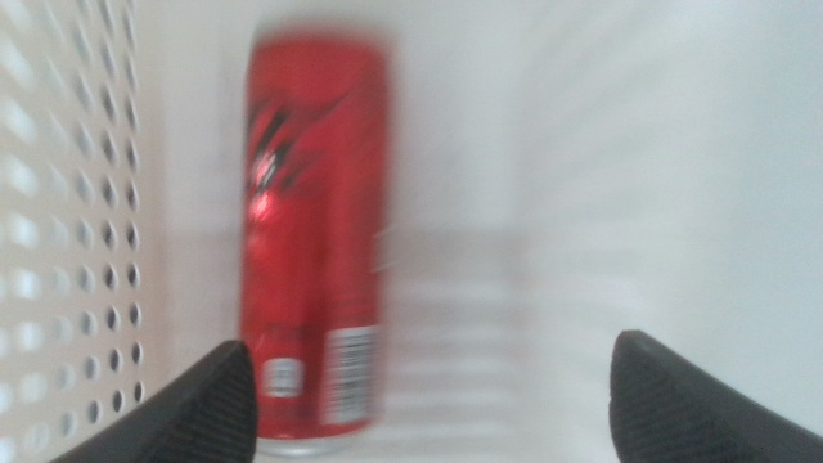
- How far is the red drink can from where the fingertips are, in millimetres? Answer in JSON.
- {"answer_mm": 88}
